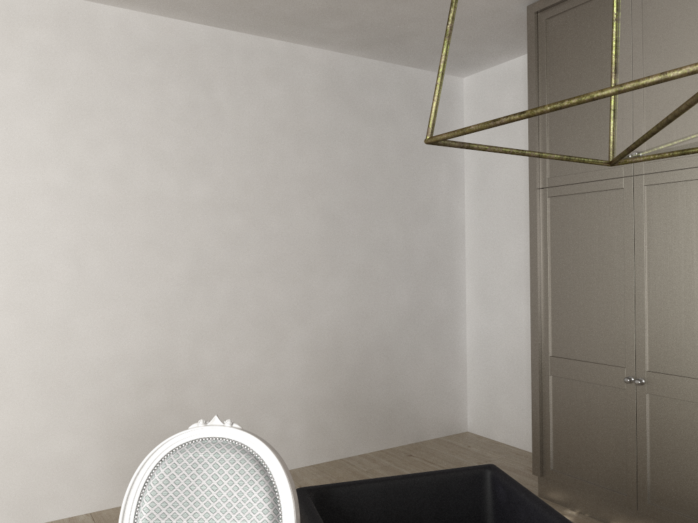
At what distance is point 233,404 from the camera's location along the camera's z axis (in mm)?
3170

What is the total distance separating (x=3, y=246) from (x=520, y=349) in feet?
9.20

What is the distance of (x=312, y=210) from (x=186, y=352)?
104 cm

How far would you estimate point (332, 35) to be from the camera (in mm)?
3259

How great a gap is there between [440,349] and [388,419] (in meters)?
0.58

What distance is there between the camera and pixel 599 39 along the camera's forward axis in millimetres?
2612

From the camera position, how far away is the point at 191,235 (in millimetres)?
3057

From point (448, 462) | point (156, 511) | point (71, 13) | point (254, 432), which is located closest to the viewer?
point (156, 511)

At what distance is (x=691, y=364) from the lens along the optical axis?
2.29 meters

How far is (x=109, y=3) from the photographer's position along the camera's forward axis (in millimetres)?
2827

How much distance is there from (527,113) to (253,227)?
2821 millimetres

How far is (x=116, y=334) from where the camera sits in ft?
9.39

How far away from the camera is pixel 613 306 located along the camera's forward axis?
257cm

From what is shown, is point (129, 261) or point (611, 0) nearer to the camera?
point (611, 0)

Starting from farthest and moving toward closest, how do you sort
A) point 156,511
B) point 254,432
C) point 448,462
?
point 448,462
point 254,432
point 156,511

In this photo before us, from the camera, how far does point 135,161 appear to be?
2.91 metres

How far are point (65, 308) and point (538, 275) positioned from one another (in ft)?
7.20

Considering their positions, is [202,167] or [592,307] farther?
[202,167]

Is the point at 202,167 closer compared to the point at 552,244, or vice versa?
the point at 552,244

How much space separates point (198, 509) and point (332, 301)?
234 centimetres

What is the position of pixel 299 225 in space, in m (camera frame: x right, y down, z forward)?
(-0.28, -0.20, 3.39)

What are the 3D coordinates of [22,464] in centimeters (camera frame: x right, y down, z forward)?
(-143, 89, 265)

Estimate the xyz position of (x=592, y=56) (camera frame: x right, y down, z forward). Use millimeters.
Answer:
(1063, -896, 2645)
